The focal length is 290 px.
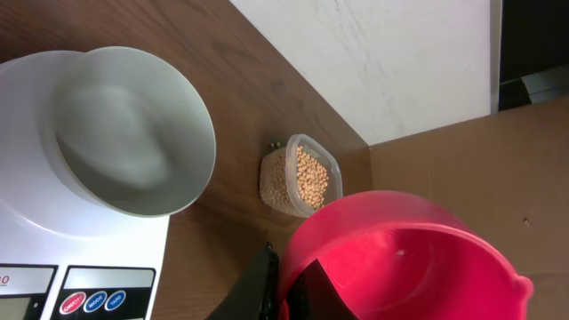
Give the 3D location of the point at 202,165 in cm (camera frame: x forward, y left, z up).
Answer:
(24.4, 7.2, -0.5)

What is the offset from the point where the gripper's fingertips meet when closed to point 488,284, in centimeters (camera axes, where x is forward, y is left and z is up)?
(0.9, -7.5, -1.2)

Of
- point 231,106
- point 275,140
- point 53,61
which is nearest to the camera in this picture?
point 53,61

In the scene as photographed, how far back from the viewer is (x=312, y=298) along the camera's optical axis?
62 mm

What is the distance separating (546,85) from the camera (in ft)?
2.391

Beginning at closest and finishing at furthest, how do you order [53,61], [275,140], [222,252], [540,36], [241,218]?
[53,61]
[222,252]
[241,218]
[275,140]
[540,36]

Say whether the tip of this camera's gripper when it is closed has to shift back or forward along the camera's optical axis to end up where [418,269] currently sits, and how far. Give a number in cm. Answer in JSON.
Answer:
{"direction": "forward", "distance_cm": 3.3}

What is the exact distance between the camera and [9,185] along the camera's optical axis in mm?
167

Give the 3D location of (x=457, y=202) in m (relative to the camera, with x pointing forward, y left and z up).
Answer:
(0.785, -0.467, -0.115)

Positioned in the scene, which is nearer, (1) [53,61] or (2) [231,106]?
(1) [53,61]

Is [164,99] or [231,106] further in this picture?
[231,106]

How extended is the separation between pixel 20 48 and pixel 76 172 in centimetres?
11.0

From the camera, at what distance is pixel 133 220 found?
9.27 inches

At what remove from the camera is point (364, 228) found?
0.078 m

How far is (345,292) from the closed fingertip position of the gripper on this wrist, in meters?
0.052

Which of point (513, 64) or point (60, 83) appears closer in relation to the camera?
point (60, 83)

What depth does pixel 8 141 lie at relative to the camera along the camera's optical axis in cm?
16.8

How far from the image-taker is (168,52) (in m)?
0.334

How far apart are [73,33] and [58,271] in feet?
0.646

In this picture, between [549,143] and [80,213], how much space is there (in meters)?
0.948

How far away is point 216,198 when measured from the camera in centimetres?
35.4

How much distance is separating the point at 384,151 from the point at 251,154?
0.647 meters

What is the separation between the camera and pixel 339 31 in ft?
1.748

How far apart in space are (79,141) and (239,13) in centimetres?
36.6

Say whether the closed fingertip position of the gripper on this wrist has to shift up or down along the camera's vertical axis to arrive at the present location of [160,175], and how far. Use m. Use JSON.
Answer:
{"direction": "up", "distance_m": 0.021}

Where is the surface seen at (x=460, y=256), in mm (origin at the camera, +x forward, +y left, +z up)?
(113, -69, -38)
